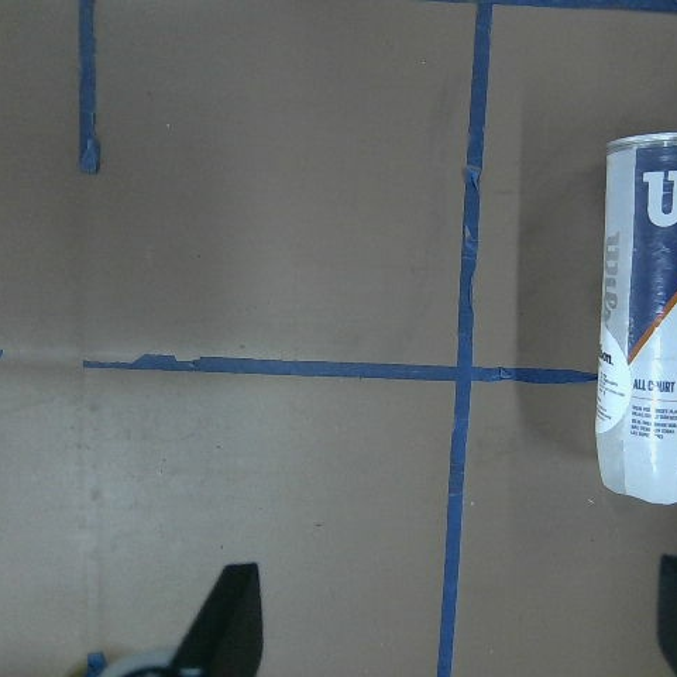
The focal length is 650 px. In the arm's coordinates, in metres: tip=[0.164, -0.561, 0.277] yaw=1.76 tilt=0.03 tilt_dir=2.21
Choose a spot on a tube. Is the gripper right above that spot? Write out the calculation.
Tube: at (667, 318)
Where the gripper would land: (413, 392)
Error right in the picture ≈ 0.142 m
Error up in the picture ≈ 0.051 m
Picture right, in the arm's axes = (cos(yaw), sin(yaw)) = (cos(1.76), sin(1.76)) = (-0.188, 0.982)
Picture up, in the arm's axes = (-sin(yaw), cos(yaw)) = (-0.982, -0.188)
Move = error right * picture right + error up * picture up = 0.142 * (-0.188, 0.982) + 0.051 * (-0.982, -0.188) = (-0.077, 0.130) m
New position = tip + move = (0.164, -0.561) + (-0.077, 0.130) = (0.087, -0.431) m
Distance to move = sqrt((-0.077)^2 + 0.130^2) = 0.151 m
Lined up (within 0.02 m)? 0.151 >= 0.02, so no
